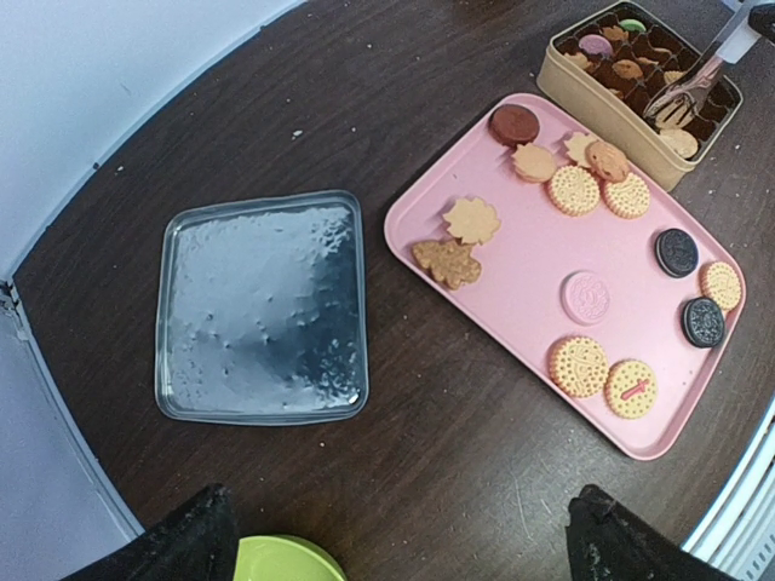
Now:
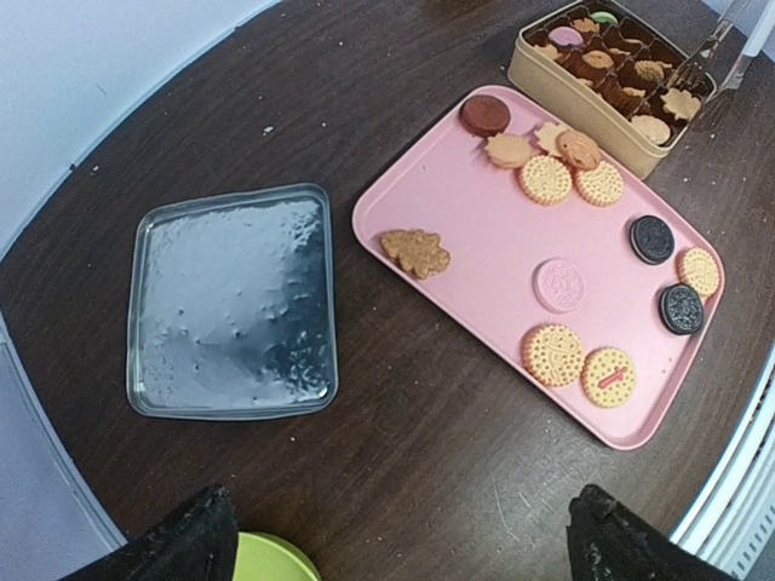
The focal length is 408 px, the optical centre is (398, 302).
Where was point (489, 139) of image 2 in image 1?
[519, 149]
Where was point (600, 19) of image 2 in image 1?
[628, 27]
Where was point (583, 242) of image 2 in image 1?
[609, 254]
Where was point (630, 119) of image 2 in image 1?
[658, 131]
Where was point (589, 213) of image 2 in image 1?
[616, 225]
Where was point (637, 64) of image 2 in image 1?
[666, 74]
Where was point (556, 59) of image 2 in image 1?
[586, 69]
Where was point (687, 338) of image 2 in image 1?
[707, 351]
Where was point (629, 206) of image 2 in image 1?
[655, 218]
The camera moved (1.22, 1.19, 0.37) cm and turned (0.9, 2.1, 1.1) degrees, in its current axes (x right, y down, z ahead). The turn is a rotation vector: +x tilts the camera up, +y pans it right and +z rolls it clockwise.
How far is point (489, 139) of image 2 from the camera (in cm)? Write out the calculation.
Same point in image 1: (519, 149)
Lens distortion: too large to triangulate
Depth by eye ~ 33.6 cm
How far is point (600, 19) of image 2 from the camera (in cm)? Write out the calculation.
Same point in image 1: (628, 27)
Lens distortion: too large to triangulate
Depth by eye ~ 34.7 cm
